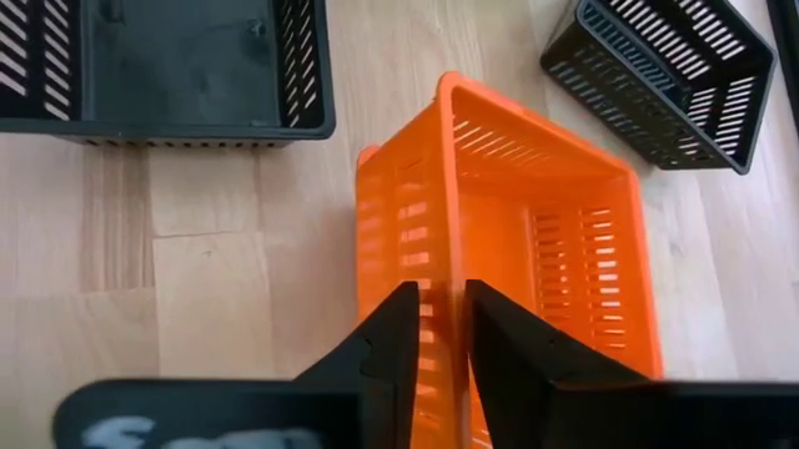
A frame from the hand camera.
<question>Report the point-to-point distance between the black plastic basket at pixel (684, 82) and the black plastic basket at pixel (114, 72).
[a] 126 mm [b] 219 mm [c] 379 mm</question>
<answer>[c]</answer>
